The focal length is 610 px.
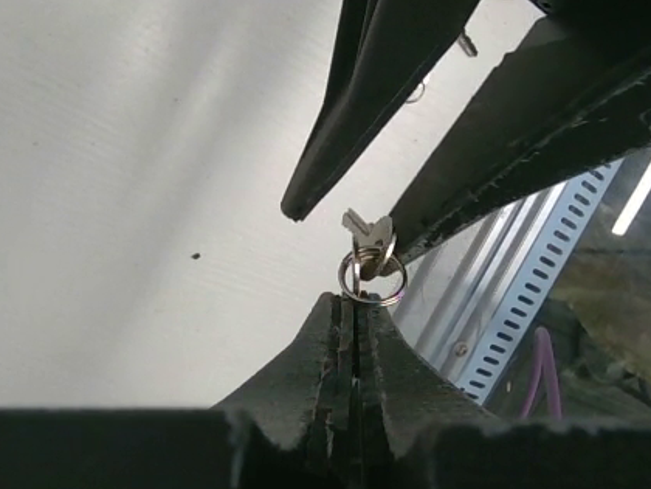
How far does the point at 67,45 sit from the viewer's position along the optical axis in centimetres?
31.3

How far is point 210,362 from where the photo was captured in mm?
392

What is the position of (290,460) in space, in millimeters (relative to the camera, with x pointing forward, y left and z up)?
(43, 2, -15)

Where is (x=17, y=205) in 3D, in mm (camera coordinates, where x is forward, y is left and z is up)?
(329, 163, 21)

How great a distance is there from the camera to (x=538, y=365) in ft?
1.595

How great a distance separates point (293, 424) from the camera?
70 millimetres

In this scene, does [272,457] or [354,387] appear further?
[354,387]

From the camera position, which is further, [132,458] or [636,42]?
[636,42]

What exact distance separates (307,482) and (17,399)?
14.43 inches

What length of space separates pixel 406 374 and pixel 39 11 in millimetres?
297

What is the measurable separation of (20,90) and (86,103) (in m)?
0.031

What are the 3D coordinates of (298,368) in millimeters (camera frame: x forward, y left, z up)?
(94, 4, -19)

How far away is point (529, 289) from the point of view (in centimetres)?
46.3

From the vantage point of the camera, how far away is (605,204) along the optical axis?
0.465 meters

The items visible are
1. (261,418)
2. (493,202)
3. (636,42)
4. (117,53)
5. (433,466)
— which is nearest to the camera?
(433,466)

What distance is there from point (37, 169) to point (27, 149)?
12 millimetres

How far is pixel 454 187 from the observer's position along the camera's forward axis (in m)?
0.129

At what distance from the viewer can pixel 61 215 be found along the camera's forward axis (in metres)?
0.337

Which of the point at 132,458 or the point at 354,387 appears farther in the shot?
the point at 354,387

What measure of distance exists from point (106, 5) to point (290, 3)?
0.098 metres

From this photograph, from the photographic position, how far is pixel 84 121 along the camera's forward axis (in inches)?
12.86

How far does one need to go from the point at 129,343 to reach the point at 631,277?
15.86 inches

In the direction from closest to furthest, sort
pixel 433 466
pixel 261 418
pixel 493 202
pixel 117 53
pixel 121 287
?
pixel 433 466, pixel 261 418, pixel 493 202, pixel 117 53, pixel 121 287
